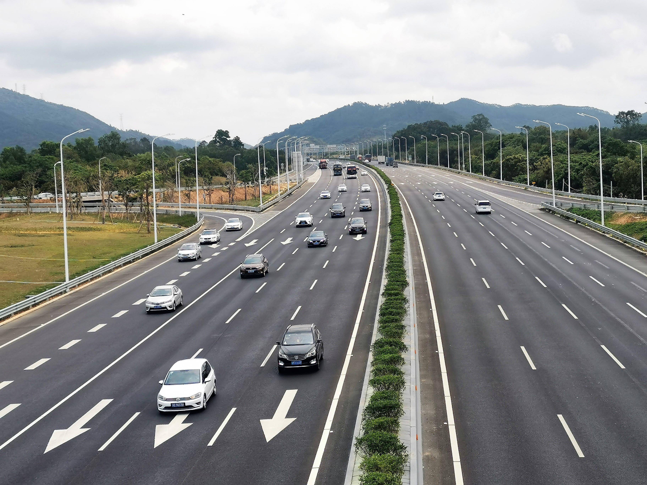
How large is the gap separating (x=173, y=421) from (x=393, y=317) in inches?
473

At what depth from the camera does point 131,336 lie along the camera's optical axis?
32.5m

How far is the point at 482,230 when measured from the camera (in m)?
61.8

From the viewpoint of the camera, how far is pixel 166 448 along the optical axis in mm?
18875

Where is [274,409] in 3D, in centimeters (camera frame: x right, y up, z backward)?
(-166, -574, -2170)

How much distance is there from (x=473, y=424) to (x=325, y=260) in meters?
32.2

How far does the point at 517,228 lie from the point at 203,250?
30843mm

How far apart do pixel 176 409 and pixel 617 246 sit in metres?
41.7

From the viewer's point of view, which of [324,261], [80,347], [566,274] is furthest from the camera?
[324,261]

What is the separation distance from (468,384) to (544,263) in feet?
81.5

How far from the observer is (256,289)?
4225cm

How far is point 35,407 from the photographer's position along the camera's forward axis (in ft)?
75.4

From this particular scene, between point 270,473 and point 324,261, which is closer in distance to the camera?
point 270,473

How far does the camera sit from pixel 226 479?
54.4 ft

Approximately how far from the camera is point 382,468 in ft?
49.6

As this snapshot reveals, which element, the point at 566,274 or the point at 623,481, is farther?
the point at 566,274

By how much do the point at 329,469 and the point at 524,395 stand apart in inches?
336

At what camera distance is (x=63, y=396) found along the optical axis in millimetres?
24094

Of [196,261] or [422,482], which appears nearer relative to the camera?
[422,482]

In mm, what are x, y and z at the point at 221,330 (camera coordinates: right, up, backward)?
(-5258, -4528, -32594)

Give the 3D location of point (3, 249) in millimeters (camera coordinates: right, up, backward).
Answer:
(-31571, -657, -62594)

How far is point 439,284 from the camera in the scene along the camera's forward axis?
40.5 m

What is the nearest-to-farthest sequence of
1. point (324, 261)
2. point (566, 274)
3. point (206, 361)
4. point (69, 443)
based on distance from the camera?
point (69, 443), point (206, 361), point (566, 274), point (324, 261)
